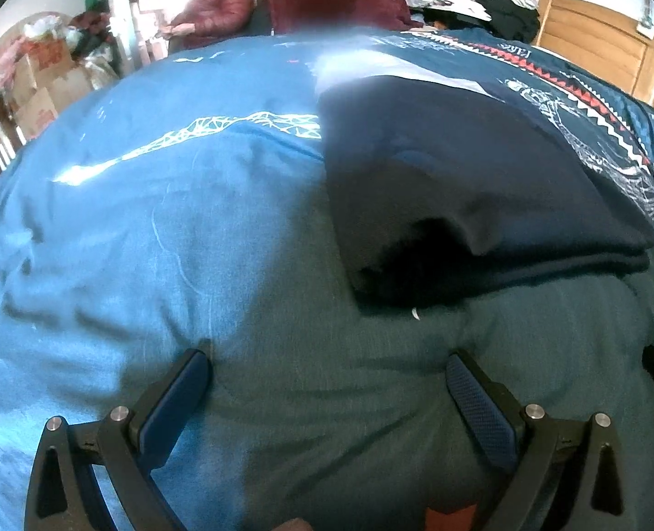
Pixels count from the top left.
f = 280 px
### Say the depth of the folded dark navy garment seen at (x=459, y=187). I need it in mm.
112 millimeters

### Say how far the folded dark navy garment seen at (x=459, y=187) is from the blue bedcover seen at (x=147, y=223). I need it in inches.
6.3 inches

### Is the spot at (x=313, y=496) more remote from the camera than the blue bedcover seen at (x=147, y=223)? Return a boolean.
False

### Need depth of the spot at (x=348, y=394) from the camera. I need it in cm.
8.0 centimeters

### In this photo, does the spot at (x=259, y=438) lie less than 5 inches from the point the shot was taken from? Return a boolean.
True

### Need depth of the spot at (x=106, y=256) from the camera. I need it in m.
0.117 meters

